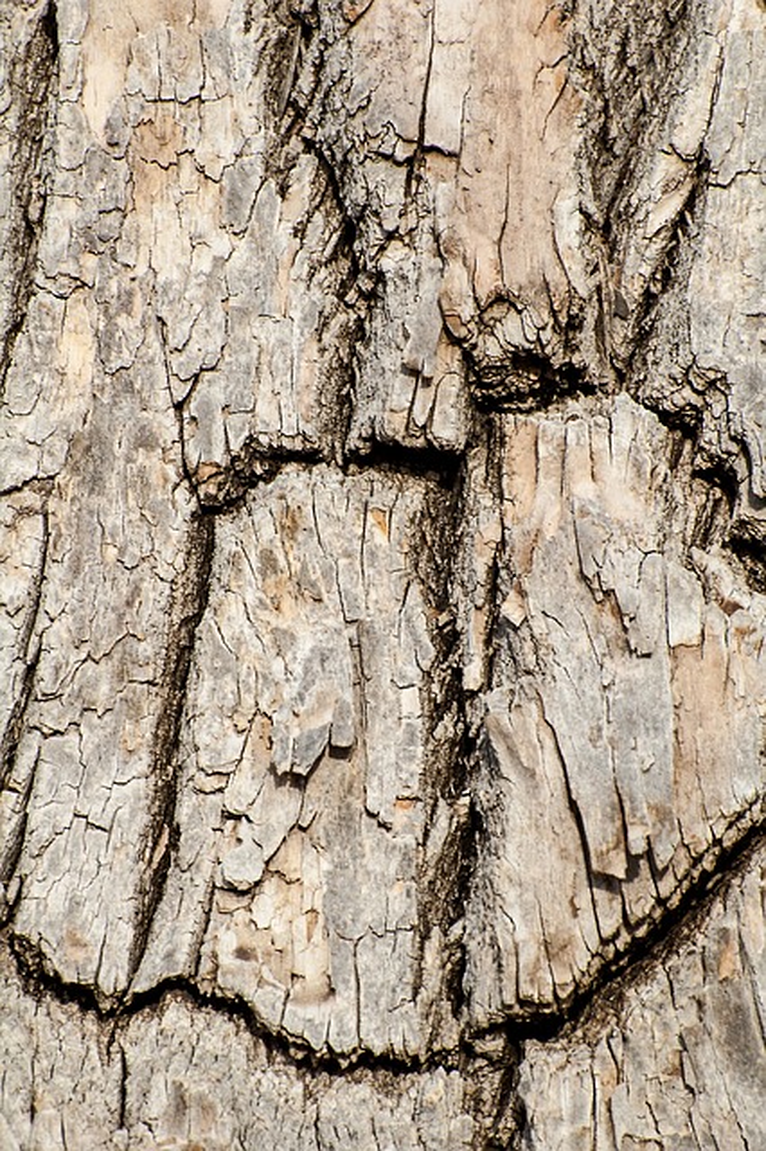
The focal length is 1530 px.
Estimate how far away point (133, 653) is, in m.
0.524
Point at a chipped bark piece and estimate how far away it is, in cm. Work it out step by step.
Pixel: (310, 765)
Edge pixels: (293, 1035), (320, 468)
Size in pixels = sqrt((320 - 293)**2 + (1035 - 468)**2) = 568 px
Physical size ~ 19.0 cm
Depth = focal length * physical size / size in pixels = 1530 * 19.0 / 568 = 51.2 cm
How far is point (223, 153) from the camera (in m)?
0.526
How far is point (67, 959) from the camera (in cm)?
51.8
